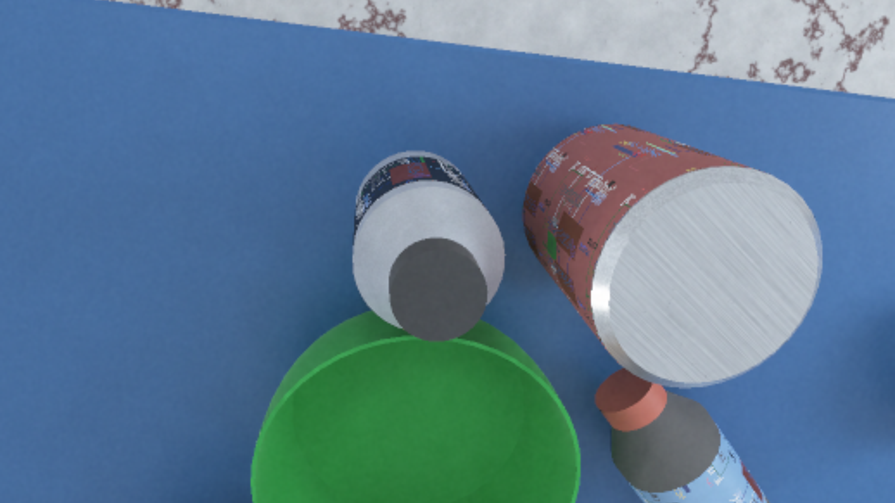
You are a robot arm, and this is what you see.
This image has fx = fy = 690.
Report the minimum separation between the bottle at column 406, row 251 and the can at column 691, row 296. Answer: 0.9 inches
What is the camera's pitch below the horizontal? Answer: 72 degrees
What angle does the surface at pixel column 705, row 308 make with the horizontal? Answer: 0 degrees
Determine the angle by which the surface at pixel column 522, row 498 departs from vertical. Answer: 11 degrees
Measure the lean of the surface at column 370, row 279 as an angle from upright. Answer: 32 degrees
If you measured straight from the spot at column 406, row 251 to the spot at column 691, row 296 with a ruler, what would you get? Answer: 3.5 inches
